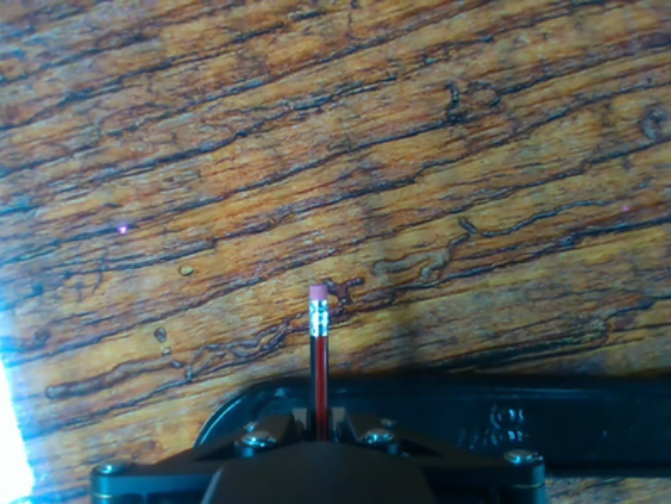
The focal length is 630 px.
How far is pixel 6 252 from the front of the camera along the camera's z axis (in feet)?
0.969

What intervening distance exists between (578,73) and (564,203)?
6.2cm

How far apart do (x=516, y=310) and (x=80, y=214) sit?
8.35 inches

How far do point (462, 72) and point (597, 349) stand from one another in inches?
5.85

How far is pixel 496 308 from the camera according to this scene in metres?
0.306

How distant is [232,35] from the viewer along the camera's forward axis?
29.3 cm

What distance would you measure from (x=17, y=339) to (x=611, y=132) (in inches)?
11.73

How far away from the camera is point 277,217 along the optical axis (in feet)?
0.982

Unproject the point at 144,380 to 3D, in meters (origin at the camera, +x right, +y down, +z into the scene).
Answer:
(-0.091, 0.061, 0.302)

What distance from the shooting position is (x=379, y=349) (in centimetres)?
30.5

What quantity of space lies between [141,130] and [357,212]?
108 millimetres

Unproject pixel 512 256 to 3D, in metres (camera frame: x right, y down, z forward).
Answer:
(0.085, 0.002, 0.305)

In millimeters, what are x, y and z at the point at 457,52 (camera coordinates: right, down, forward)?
(58, -94, 298)

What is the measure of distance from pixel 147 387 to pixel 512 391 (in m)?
0.172

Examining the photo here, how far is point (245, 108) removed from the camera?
296mm

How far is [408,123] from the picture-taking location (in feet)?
0.982

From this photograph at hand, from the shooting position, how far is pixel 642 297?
12.14 inches

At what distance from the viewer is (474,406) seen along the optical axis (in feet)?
0.972
